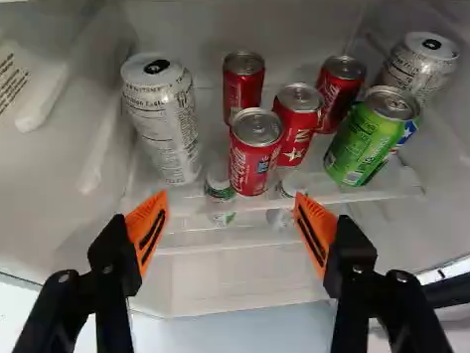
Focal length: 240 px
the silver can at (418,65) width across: 6 centimeters
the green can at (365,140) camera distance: 25 centimeters
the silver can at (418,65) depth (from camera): 23 centimeters
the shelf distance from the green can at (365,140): 10 centimeters
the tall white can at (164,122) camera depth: 22 centimeters
